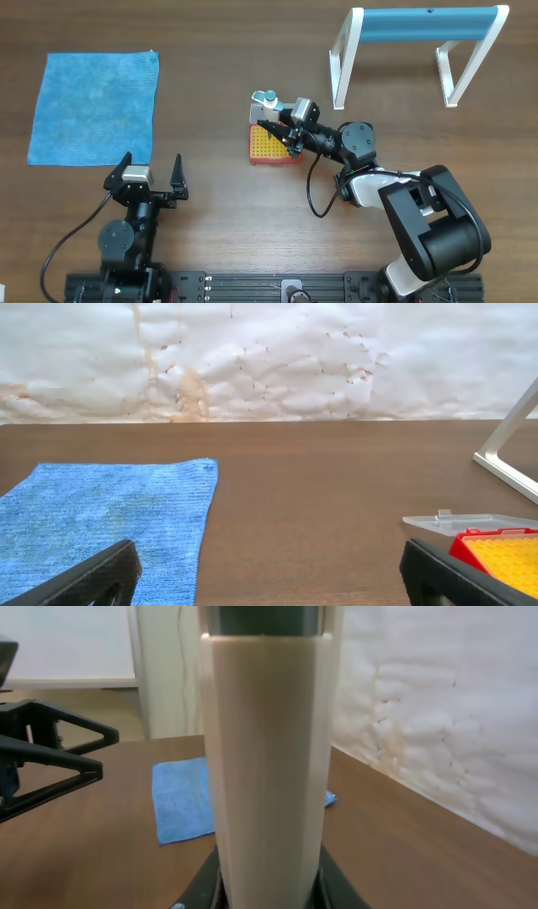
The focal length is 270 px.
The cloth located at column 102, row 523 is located 12.4 inches from the end effector's fingertips.
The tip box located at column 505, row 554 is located 10.9 inches from the end effector's fingertips.
